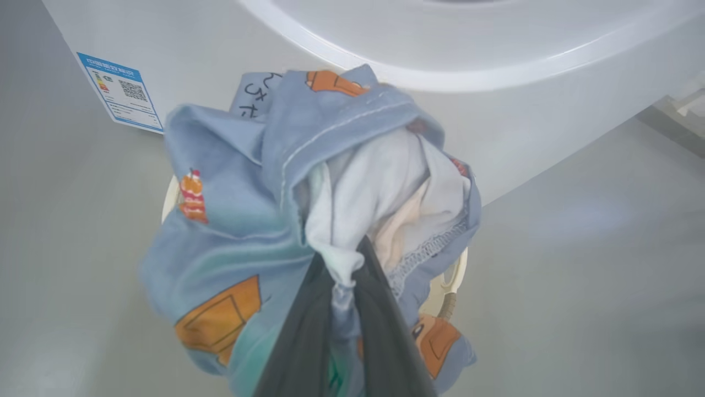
Guess how far the spot at pixel x=573, y=377 is from the lens. In centimetres, please. Answer in a sentence.
The photo places the spot at pixel x=573, y=377 at a depth of 43.4 centimetres.

Give me the depth of the spot at pixel x=87, y=344. In centimetres, please. Answer in a sentence.
The camera sees the spot at pixel x=87, y=344 at a depth of 27.4 centimetres.

how far between the spot at pixel x=573, y=377 and the spot at pixel x=61, y=306
In centimetres, please. Answer in a sentence.
The distance of the spot at pixel x=573, y=377 from the spot at pixel x=61, y=306 is about 73.0 centimetres.

How far off is the spot at pixel x=287, y=255 from whoever took this picture? In centimetres, please. Tell me briefly.
The depth of the spot at pixel x=287, y=255 is 8.7 centimetres.

camera-to-spot at pixel x=61, y=306 minus camera-to-spot at pixel x=212, y=25? In centimetres, please. Answer in a sentence.
Relative to the spot at pixel x=212, y=25, the spot at pixel x=61, y=306 is further back by 4.9 centimetres.

